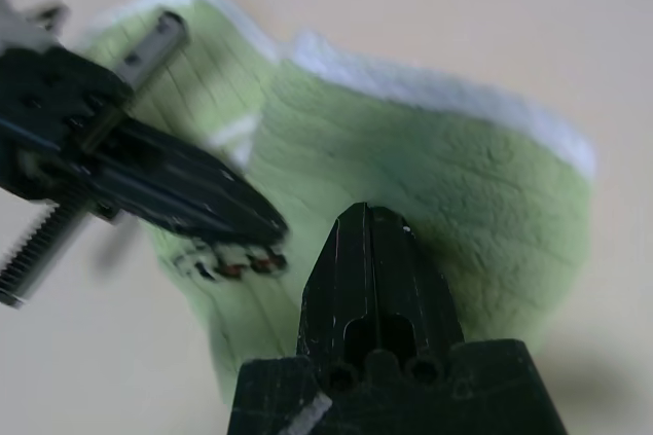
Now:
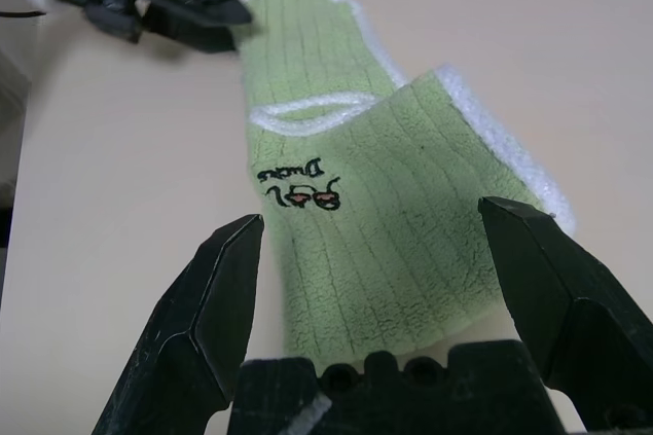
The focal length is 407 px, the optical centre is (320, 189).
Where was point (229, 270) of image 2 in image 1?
on the gripper
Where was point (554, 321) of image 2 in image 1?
on the gripper
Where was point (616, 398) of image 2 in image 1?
on the gripper
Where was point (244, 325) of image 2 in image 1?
on the gripper
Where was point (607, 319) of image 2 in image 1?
on the gripper
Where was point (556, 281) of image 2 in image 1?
on the gripper
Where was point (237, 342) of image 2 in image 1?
on the gripper
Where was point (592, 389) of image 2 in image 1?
on the gripper
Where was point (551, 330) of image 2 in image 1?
on the gripper
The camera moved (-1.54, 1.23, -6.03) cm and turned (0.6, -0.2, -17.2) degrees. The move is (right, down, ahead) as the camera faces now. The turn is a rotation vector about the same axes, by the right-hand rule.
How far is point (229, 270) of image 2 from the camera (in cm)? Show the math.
In image 1: it moves with the camera, so can't triangulate
Depth ≈ 9.6 cm
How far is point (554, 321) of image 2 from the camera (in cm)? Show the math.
In image 1: it moves with the camera, so can't triangulate
Depth ≈ 8.1 cm
